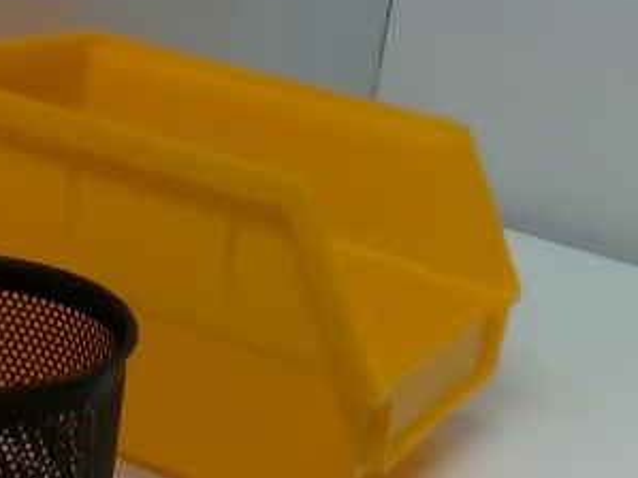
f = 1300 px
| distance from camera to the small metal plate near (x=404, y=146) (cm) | Not found. |
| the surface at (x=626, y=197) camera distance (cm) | 81.1 |
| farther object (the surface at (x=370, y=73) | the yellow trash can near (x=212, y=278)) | surface at (x=370, y=73) |
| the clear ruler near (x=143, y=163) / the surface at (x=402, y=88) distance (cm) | Not found. |
